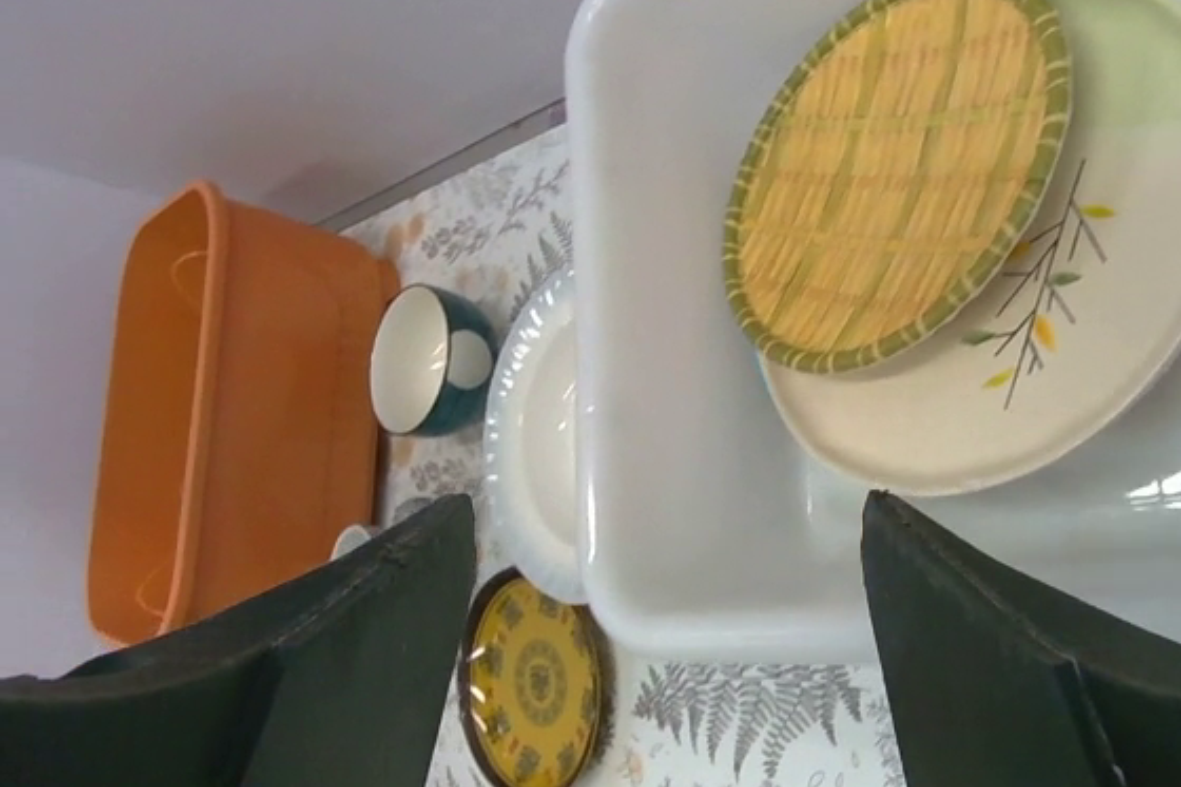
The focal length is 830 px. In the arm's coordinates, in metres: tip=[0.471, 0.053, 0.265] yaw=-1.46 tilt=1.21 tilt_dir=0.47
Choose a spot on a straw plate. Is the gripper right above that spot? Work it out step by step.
Straw plate: at (901, 152)
Spot straight below the gripper: (1103, 541)
Offset right in the image ≈ -0.049 m
Offset up in the image ≈ 0.163 m
Image right, in the arm's axes = (cos(yaw), sin(yaw)) = (cos(-1.46), sin(-1.46)) = (0.111, -0.994)
Image up, in the arm's axes = (-sin(yaw), cos(yaw)) = (0.994, 0.111)
Move = offset right × image right + offset up × image up = -0.049 × (0.111, -0.994) + 0.163 × (0.994, 0.111) = (0.157, 0.067) m
Goal = tip + move = (0.471, 0.053) + (0.157, 0.067) = (0.628, 0.120) m
Length of the move = √(0.157² + 0.067²) = 0.171 m
Lined up (within 0.02 m)? 0.171 ≥ 0.02, so no
